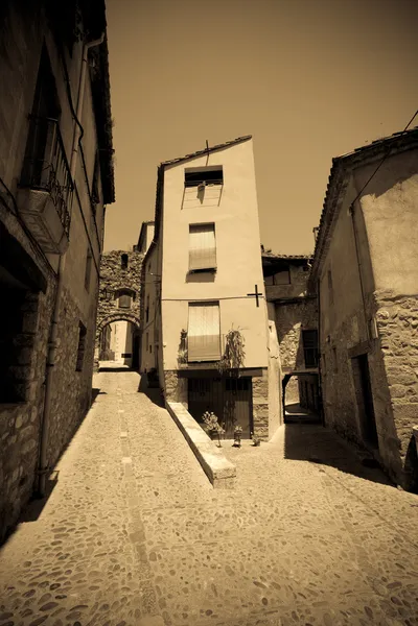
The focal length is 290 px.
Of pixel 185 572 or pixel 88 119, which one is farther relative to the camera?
pixel 88 119

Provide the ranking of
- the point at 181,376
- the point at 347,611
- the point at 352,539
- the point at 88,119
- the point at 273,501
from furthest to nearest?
the point at 181,376 > the point at 88,119 > the point at 273,501 > the point at 352,539 > the point at 347,611

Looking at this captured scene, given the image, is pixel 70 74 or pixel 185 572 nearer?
pixel 185 572

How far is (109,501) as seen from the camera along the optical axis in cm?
430

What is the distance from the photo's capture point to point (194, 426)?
7758 millimetres

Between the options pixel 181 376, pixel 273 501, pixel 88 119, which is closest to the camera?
pixel 273 501

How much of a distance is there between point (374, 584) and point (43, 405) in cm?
483

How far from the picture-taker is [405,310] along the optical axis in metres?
5.79

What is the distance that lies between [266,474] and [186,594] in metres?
4.10

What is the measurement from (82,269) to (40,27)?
4.61 metres

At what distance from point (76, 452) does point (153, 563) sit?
136 inches

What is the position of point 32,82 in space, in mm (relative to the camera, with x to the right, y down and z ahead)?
(-2049, -2681, 3357)

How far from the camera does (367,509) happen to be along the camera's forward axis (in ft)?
15.3

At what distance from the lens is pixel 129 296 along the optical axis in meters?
20.4

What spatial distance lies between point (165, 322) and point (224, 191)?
5983 millimetres

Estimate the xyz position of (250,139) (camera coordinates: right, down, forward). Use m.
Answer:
(1.80, -7.58, 12.57)

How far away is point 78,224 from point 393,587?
7776 millimetres

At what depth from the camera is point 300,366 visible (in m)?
18.5

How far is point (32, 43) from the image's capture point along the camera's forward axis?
3.26 meters

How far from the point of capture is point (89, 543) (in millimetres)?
3395

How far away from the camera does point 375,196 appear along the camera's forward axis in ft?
21.2

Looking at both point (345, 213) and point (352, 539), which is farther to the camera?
point (345, 213)

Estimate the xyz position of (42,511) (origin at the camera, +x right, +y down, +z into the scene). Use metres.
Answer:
(-2.25, 2.69, 3.90)
